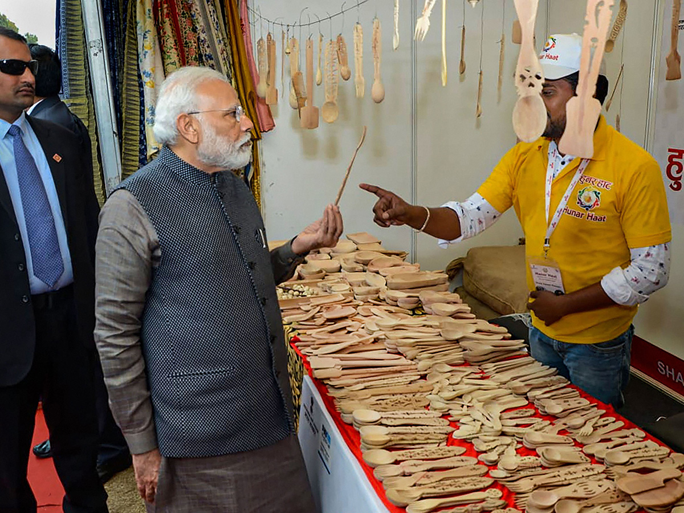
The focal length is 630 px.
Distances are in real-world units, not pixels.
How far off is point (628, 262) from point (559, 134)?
0.48m

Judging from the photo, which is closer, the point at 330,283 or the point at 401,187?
the point at 330,283

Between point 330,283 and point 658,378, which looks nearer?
point 330,283

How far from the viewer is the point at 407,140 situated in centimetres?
465

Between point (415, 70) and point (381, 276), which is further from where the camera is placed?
point (415, 70)

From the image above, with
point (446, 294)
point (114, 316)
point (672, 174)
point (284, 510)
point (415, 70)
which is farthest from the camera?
point (415, 70)

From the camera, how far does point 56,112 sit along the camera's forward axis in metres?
2.66

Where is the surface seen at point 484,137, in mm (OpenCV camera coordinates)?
(1087, -908, 4789)

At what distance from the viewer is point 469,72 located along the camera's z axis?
4668 mm

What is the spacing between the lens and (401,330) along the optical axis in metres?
2.35

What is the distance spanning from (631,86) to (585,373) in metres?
2.56

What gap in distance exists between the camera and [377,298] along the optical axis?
2834 mm

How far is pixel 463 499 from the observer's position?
136 centimetres

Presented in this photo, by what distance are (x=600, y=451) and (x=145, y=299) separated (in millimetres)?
1159

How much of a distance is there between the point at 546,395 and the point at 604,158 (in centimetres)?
76

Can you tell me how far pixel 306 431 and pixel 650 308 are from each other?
2713mm

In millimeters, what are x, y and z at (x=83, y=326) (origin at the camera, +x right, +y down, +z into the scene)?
(-932, 254, 2260)

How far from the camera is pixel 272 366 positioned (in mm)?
1666

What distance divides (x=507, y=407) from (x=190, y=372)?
89 cm

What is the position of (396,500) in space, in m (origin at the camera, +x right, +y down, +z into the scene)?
(0.12, 0.53, 1.36)

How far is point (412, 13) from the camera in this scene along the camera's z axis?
4.41m

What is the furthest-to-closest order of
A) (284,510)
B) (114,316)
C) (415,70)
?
(415,70) > (284,510) > (114,316)

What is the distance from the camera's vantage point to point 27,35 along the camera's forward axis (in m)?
3.71
